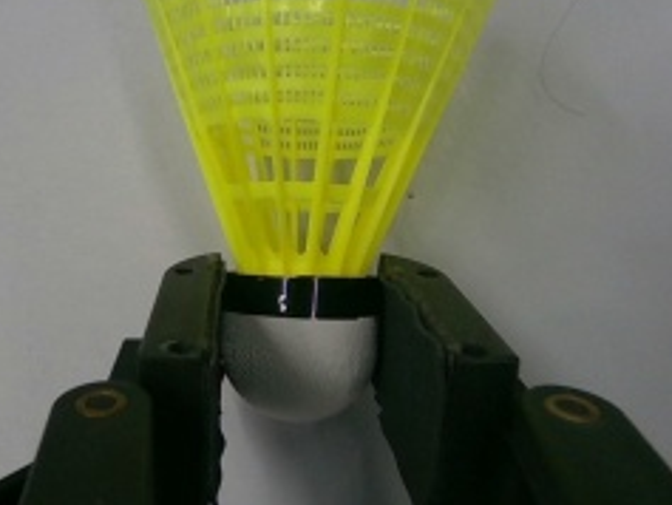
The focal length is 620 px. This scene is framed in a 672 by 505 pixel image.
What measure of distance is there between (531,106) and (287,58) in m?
0.072

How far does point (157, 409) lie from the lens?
66 mm

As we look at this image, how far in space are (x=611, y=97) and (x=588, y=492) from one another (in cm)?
9.2

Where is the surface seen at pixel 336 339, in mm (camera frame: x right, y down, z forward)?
(0, 11, 79)

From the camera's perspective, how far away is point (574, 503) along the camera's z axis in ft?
0.185

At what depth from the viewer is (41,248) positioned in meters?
0.124

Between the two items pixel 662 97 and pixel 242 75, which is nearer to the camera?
pixel 242 75

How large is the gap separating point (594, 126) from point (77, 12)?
11.5 cm

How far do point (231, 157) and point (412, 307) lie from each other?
0.096ft

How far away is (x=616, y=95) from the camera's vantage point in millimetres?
128

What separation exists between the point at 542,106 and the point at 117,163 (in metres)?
0.087

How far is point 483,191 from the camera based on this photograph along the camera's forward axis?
0.124m

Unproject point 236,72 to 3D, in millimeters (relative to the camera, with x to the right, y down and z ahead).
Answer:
(-12, -22, 73)

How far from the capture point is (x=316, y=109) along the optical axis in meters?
0.074

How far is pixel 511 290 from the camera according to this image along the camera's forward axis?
0.119 m

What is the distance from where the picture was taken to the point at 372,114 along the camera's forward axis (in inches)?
2.95

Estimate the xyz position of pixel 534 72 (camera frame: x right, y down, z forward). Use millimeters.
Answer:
(39, -36, 130)

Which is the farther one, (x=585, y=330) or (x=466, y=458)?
(x=585, y=330)

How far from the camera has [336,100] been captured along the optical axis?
0.241 feet

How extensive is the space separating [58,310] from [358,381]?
0.070 m

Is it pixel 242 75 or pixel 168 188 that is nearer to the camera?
pixel 242 75
